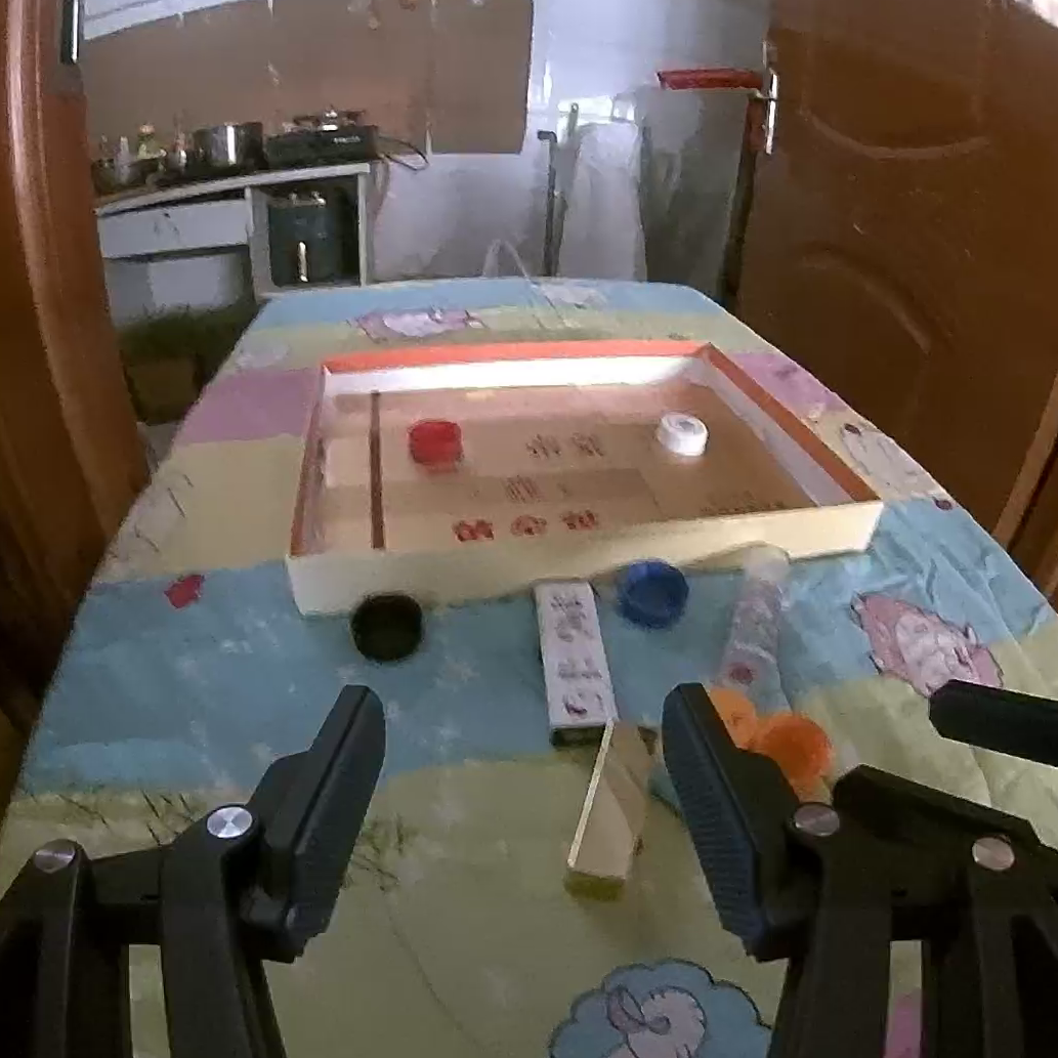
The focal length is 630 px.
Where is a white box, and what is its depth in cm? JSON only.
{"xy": [574, 667], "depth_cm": 23.8}
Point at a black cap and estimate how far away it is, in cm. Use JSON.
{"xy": [387, 626], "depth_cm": 25.2}
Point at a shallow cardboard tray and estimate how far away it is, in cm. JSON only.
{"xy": [833, 536], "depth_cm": 30.3}
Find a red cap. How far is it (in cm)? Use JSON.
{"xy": [435, 441], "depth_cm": 34.6}
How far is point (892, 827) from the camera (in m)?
0.118
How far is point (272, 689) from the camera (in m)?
0.229
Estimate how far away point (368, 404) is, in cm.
41.7
